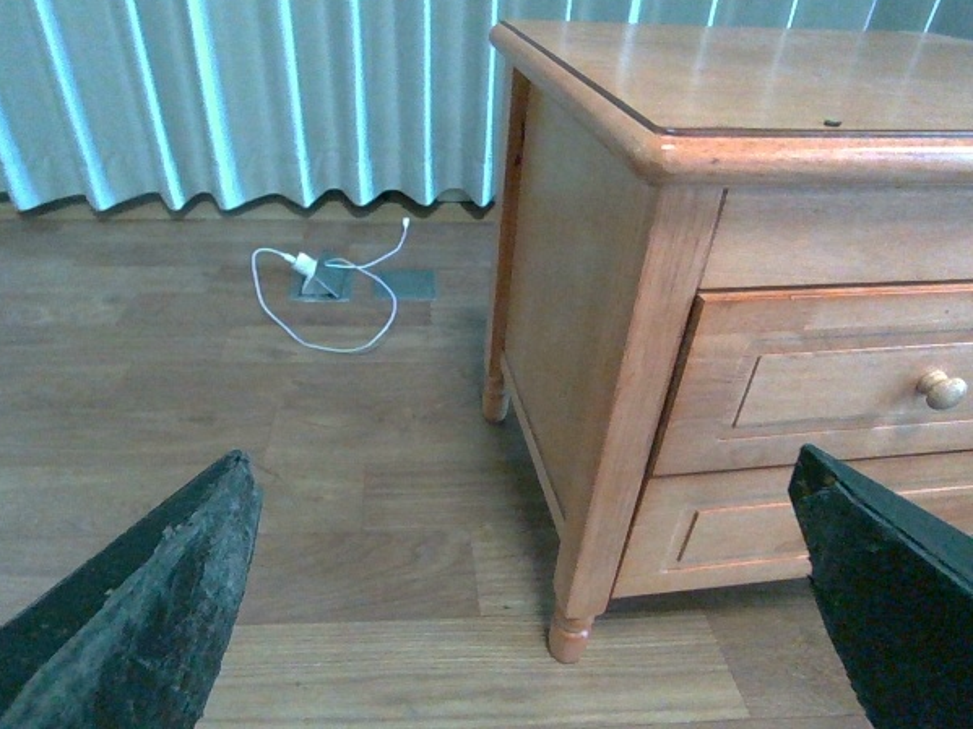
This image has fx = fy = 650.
[request] Tell me the gap between the fingertips and the drawer at (787, 370).
[reply] About 39.3 cm
